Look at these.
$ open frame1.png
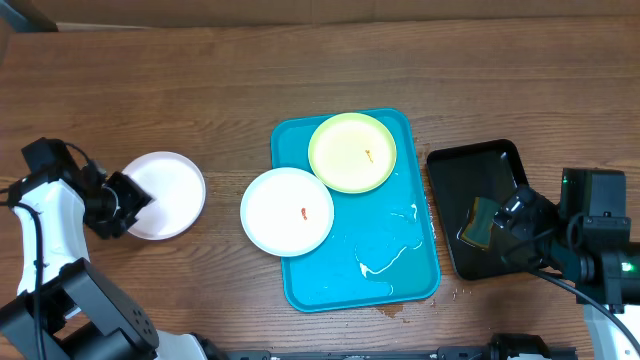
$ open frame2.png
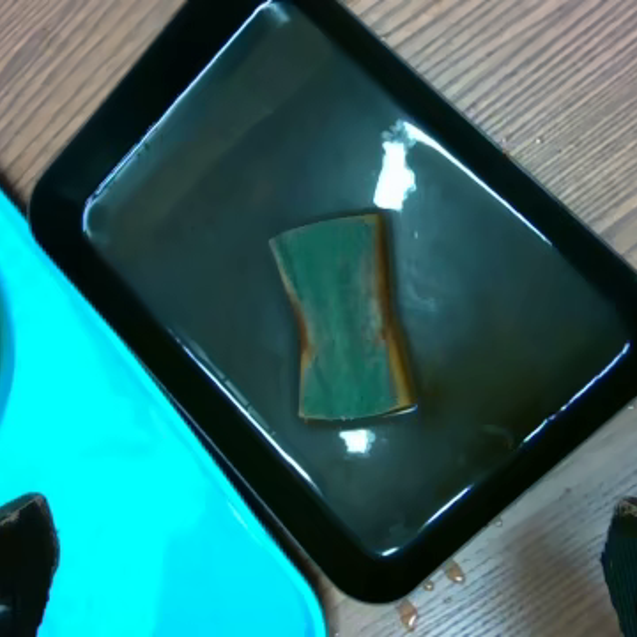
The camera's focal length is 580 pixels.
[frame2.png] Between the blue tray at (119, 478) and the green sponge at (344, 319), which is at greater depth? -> the blue tray
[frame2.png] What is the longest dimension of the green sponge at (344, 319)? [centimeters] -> about 9.6 centimeters
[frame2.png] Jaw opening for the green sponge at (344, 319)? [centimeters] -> about 4.8 centimeters
